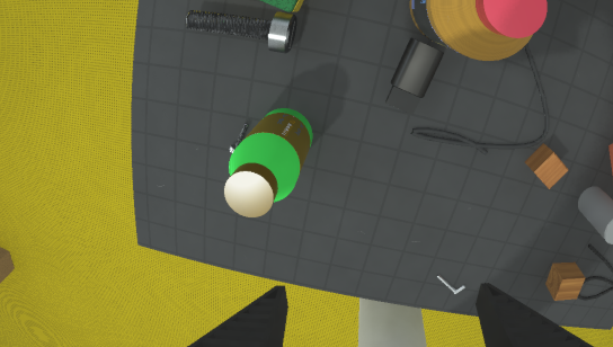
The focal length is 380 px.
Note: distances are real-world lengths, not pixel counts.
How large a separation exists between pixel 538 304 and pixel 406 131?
0.855 feet

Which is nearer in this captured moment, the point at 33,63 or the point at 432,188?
the point at 432,188

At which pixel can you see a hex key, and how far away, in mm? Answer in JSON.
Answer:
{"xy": [450, 286], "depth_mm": 358}

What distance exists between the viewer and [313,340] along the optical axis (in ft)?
4.948

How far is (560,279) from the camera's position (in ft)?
1.023

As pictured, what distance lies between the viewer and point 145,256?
1.446 metres

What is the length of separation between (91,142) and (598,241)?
1.469 m

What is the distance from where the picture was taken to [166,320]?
1.595 meters

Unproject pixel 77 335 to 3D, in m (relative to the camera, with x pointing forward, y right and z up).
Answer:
(1.807, -1.351, -0.892)

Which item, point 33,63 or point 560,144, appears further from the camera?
point 33,63

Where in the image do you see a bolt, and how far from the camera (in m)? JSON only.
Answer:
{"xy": [239, 139], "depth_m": 0.322}

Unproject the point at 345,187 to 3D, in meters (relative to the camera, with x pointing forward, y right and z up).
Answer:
(0.333, 0.034, -0.012)

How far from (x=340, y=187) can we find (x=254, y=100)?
0.347 ft

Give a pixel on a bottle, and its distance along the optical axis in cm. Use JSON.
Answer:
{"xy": [267, 162], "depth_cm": 23.1}

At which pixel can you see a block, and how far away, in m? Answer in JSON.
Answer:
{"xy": [547, 166], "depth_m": 0.271}

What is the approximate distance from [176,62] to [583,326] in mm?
542

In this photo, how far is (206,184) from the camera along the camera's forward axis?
352 millimetres

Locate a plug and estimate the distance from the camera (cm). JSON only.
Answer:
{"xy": [414, 76], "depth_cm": 27.0}

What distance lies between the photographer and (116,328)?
169.6 cm

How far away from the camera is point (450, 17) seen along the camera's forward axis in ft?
0.555

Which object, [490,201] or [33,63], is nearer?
[490,201]

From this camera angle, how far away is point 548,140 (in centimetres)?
28.6
